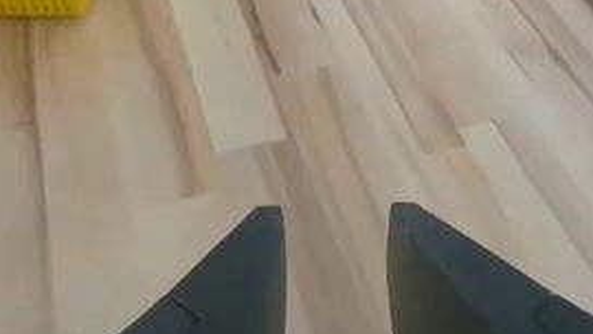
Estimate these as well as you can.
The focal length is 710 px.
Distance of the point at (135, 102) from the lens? About 415 millimeters.
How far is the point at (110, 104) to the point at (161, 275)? About 120 millimeters.
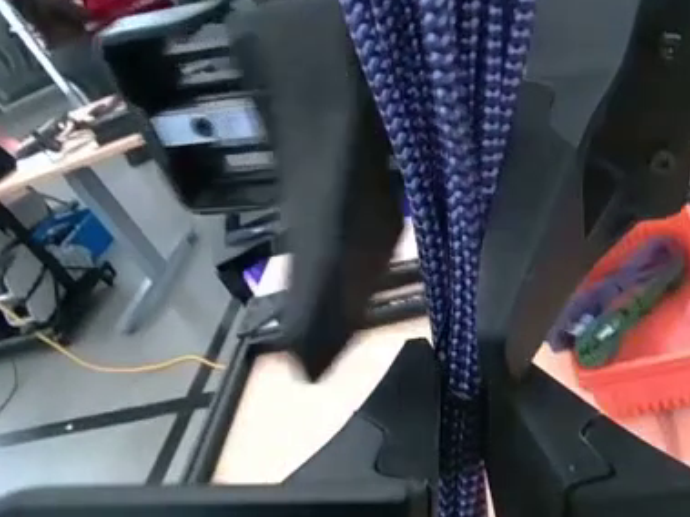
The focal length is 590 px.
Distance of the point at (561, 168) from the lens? About 86 millimeters.
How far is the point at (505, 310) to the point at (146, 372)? About 2513 millimeters.
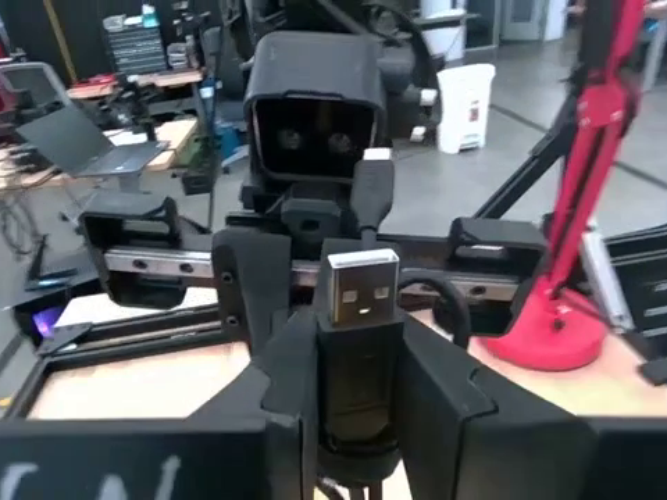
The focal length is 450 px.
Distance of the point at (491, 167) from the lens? About 3534 millimeters.
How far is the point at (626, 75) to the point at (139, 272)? About 395 millimeters.
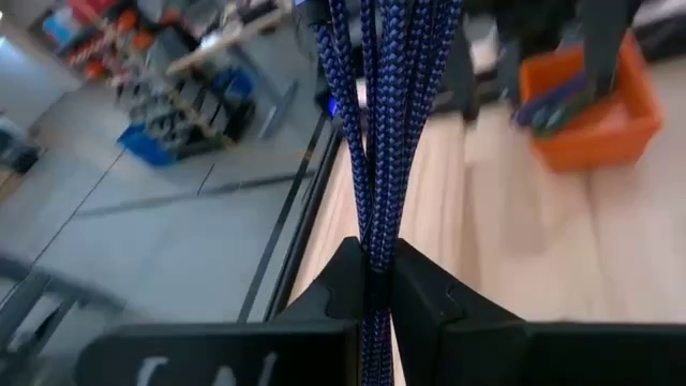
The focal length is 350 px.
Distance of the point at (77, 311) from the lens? About 2639 millimeters.
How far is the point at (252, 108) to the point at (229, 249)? About 1645 millimeters.
